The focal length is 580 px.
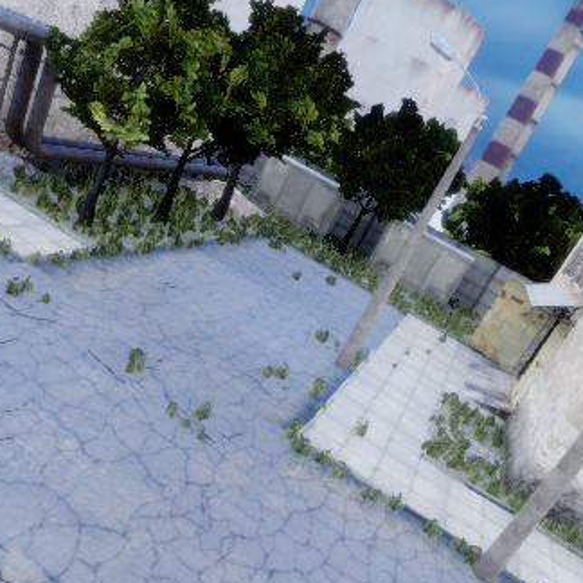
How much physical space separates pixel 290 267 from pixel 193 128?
9705mm

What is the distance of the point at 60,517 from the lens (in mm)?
8766

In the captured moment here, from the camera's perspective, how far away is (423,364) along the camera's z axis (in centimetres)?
2408

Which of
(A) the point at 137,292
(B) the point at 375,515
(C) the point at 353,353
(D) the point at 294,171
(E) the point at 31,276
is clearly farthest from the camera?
(D) the point at 294,171

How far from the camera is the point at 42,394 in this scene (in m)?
11.3

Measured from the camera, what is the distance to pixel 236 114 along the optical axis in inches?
862

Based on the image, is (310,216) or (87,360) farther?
(310,216)

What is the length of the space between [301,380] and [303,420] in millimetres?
2271

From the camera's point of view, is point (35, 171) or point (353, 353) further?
point (35, 171)

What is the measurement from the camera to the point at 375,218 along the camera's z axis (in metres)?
39.6

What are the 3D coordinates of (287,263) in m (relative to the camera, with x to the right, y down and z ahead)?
(-0.22, -1.24, 28.68)

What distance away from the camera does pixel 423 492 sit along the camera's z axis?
14497mm

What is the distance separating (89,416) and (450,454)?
10920 mm

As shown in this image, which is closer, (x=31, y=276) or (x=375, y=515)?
(x=375, y=515)

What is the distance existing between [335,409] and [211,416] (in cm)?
459

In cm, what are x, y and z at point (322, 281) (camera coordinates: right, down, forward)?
(157, -36, 2871)

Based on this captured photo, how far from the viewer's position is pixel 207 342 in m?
16.7

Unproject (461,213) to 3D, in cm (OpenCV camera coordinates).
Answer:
(1312, -581, 4502)

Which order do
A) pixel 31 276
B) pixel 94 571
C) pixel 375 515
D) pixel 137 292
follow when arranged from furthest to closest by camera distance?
pixel 137 292
pixel 31 276
pixel 375 515
pixel 94 571

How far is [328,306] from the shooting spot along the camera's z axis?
25.3 m

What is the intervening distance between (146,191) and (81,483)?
2055 centimetres

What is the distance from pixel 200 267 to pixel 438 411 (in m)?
10.3

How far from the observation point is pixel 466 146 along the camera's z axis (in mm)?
17338
